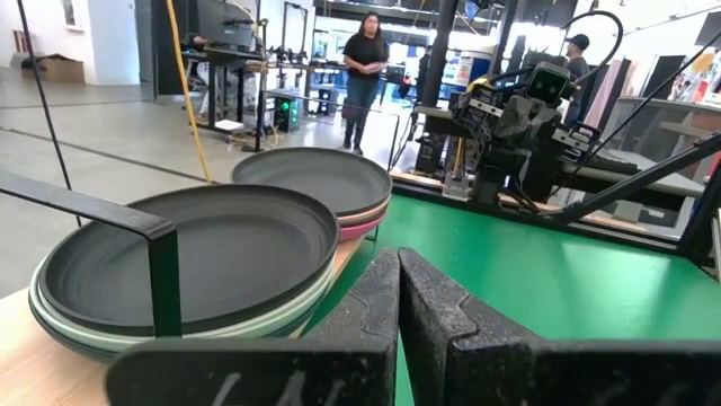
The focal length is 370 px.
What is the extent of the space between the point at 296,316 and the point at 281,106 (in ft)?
14.609

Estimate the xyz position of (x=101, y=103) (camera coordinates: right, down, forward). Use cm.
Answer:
(-320.1, -126.2, 441.6)

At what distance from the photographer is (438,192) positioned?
0.759 m

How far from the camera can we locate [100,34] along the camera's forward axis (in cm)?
480.5

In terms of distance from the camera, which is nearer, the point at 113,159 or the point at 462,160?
the point at 462,160

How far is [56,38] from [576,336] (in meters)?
6.573

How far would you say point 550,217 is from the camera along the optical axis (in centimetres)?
68.0

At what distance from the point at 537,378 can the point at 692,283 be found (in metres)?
0.686

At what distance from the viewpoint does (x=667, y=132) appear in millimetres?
2406

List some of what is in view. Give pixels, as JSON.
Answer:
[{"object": "person", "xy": [365, 69]}]

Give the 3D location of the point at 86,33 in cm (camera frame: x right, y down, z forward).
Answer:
(-368.3, -229.6, 478.9)

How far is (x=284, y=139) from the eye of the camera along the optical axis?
405.1 centimetres

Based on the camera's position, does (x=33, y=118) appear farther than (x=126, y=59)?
No

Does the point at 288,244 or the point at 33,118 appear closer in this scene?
the point at 288,244

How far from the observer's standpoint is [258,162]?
467 millimetres

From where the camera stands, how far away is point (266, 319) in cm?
22.0

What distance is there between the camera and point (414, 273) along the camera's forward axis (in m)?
0.085

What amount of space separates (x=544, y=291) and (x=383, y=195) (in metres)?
0.238
